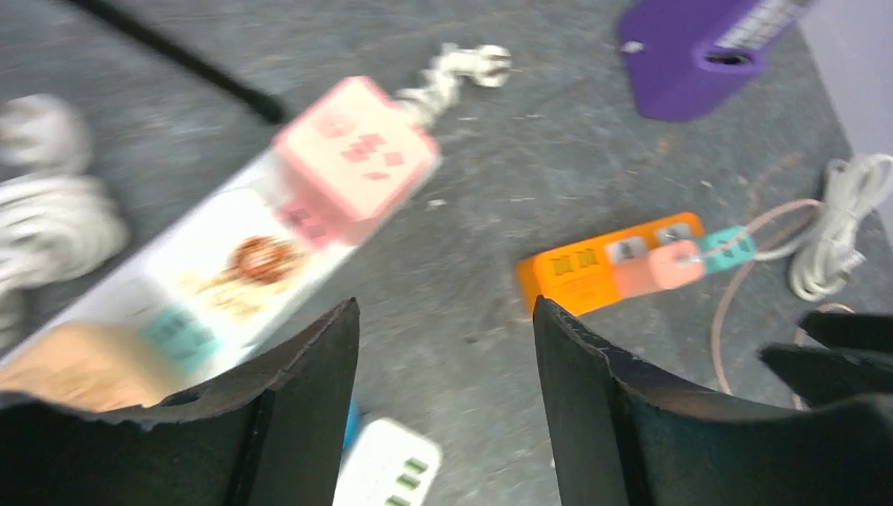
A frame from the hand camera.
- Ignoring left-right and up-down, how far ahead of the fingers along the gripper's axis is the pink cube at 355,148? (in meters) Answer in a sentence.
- The approach depth from the fingertips to the pink cube at 355,148 is about 0.106m.
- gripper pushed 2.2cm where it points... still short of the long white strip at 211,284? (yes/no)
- Yes.
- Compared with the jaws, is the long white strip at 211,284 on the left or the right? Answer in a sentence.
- With the gripper as reference, the long white strip at 211,284 sits to the left.
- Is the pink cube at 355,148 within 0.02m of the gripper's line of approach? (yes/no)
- No.
